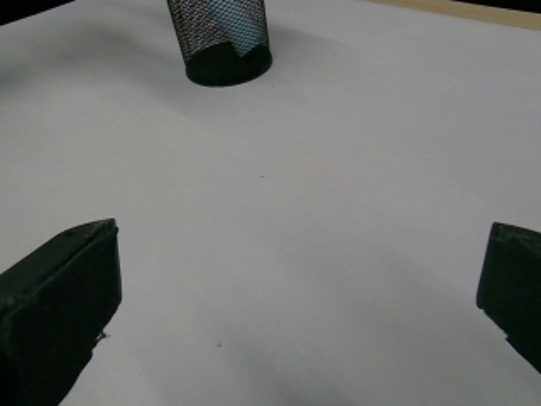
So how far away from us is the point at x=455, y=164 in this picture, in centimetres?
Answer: roughly 21.9 cm
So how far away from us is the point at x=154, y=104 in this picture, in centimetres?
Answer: roughly 31.5 cm
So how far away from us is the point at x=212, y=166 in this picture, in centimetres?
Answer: roughly 24.7 cm
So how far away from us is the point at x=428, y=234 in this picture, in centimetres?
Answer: roughly 18.8 cm
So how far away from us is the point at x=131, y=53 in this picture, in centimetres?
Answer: roughly 39.7 cm
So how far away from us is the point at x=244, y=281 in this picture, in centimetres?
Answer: roughly 18.3 cm
